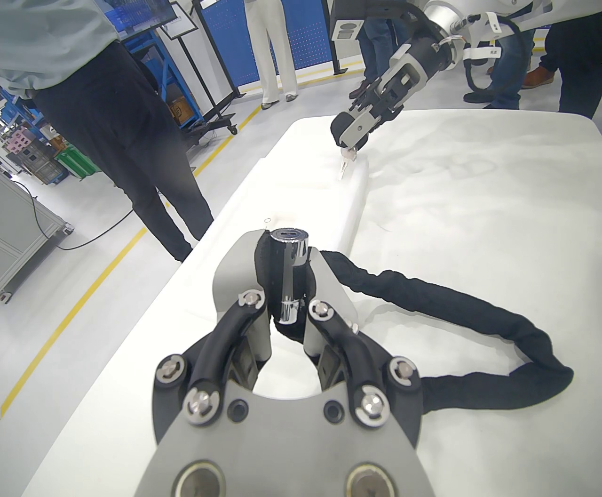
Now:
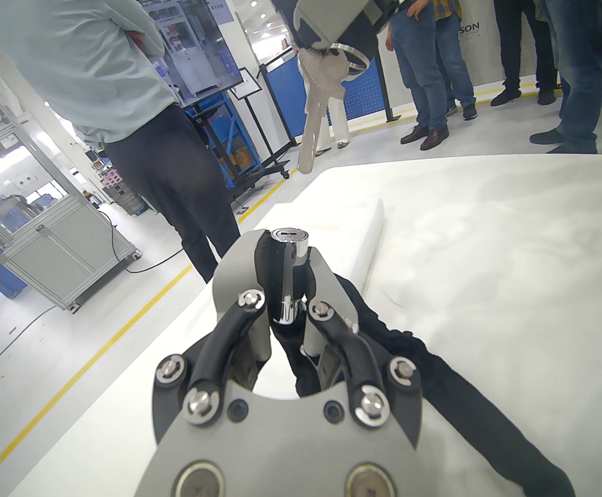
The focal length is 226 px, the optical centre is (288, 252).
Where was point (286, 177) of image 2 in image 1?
[234, 132]
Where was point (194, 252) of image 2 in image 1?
[150, 217]
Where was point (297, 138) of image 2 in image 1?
[240, 88]
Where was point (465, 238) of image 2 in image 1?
[435, 179]
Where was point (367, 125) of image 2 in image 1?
[315, 77]
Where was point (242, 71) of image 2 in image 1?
[174, 6]
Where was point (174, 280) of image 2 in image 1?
[120, 255]
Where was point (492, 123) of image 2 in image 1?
[431, 82]
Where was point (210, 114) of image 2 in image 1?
[140, 55]
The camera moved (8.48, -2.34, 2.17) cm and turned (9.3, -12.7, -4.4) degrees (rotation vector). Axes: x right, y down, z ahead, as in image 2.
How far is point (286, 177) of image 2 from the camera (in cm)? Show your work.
In image 1: (234, 132)
Lens distortion: small
Without the rotation = (234, 132) rotated by (-9.3, 12.7, 4.4) degrees = (294, 176)
Shift in x = 294 − 286 = 8 px, too small to triangulate
Estimated depth ≈ 255.2 cm
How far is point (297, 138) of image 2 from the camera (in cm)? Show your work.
In image 1: (240, 88)
Lens distortion: small
Without the rotation = (240, 88) rotated by (-9.3, 12.7, 4.4) degrees = (303, 139)
Shift in x = 303 − 297 = 6 px, too small to triangulate
Estimated depth ≈ 356.0 cm
